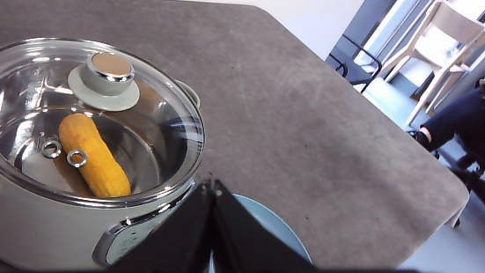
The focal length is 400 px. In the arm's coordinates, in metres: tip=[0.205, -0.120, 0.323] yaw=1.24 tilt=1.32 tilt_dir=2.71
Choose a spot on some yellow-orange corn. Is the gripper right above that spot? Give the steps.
Yellow-orange corn: at (94, 156)
Where the gripper would land: below the picture
Offset right in the picture: about -0.046 m
Offset up in the picture: about 0.230 m
Picture right, in the arm's axes = (cos(yaw), sin(yaw)) = (cos(1.24), sin(1.24)) = (0.325, 0.946)
Picture up, in the arm's axes = (-sin(yaw), cos(yaw)) = (-0.946, 0.325)
Move = offset right * picture right + offset up * picture up = -0.046 * (0.325, 0.946) + 0.230 * (-0.946, 0.325) = (-0.233, 0.031) m
Goal = tip + move = (0.205, -0.120) + (-0.233, 0.031) = (-0.028, -0.089) m
Distance to move = sqrt((-0.233)^2 + 0.031^2) = 0.235 m
Lined up (within 0.02 m)? 0.235 >= 0.02, so no
